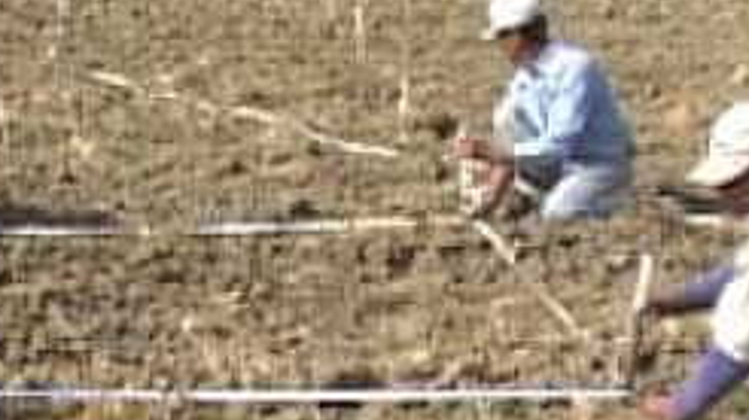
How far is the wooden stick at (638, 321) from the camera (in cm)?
560.5
